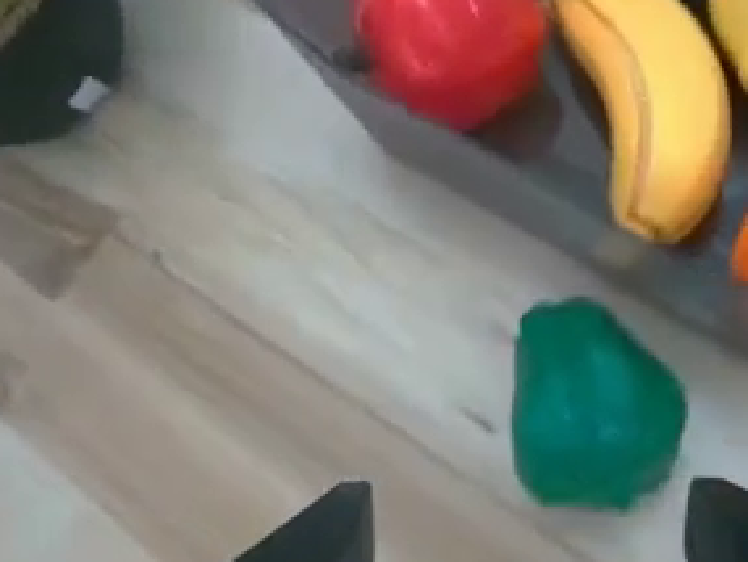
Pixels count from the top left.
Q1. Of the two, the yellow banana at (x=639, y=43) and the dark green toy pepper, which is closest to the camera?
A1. dark green toy pepper

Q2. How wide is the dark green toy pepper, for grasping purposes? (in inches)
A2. 1.7

